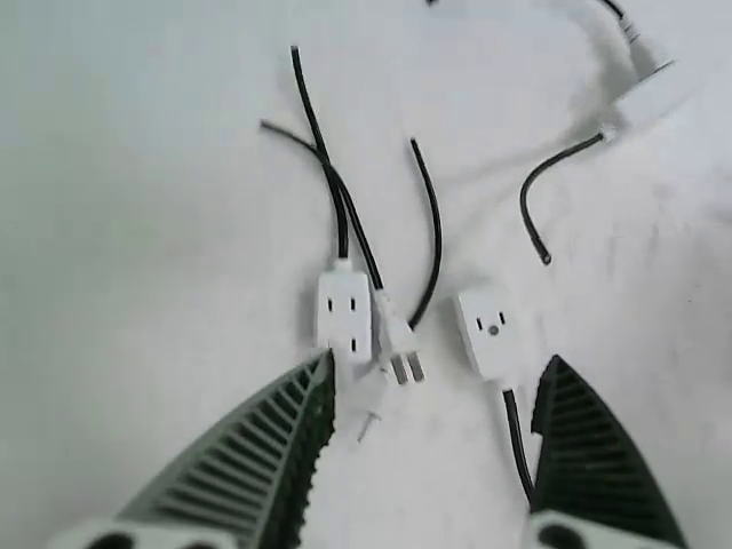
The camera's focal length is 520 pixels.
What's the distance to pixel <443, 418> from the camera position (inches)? About 11.0 in from the camera.
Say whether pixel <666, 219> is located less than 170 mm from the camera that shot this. nope
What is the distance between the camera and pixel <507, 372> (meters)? Around 0.268 m.
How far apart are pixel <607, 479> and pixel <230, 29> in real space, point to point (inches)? Straight line: 13.1 in.
